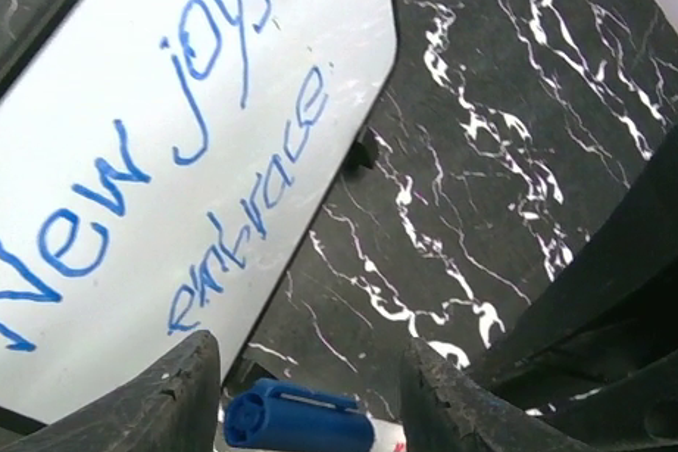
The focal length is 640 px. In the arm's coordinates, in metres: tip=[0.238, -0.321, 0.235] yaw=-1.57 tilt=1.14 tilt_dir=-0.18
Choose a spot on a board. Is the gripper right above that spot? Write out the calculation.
Board: pixel (96, 231)
Going straight down, the gripper lands at: (168, 392)
Gap right in the picture ≈ -0.048 m
Gap up in the picture ≈ 0.046 m
Picture right, in the arm's axes = (cos(yaw), sin(yaw)) = (cos(-1.57), sin(-1.57)) = (0.001, -1.000)
Picture up, in the arm's axes = (-sin(yaw), cos(yaw)) = (1.000, 0.001)
Move = gap right × picture right + gap up × picture up = -0.048 × (0.001, -1.000) + 0.046 × (1.000, 0.001) = (0.046, 0.048) m
New position = tip + move = (0.238, -0.321) + (0.046, 0.048) = (0.284, -0.273) m
Distance to move = √(0.046² + 0.048²) = 0.066 m
Lined up (within 0.02 m)? 0.066 ≥ 0.02, so no
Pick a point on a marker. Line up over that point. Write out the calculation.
Marker: pixel (287, 418)
Going straight down, the gripper lands at: (168, 392)
Gap right in the picture ≈ -0.009 m (measured in the arm's xy plane; from this camera angle, the point appears right of the landing spot)
Gap up in the picture ≈ -0.016 m
Picture right, in the arm's axes = (cos(yaw), sin(yaw)) = (cos(-1.57), sin(-1.57)) = (0.001, -1.000)
Picture up, in the arm's axes = (-sin(yaw), cos(yaw)) = (1.000, 0.001)
Move = gap right × picture right + gap up × picture up = -0.009 × (0.001, -1.000) + (-0.016) × (1.000, 0.001) = (-0.016, 0.009) m
New position = tip + move = (0.238, -0.321) + (-0.016, 0.009) = (0.222, -0.312) m
Distance to move = √((-0.016)² + 0.009²) = 0.018 m
Lined up to begin with (within 0.02 m)? 0.018 < 0.02, so yes
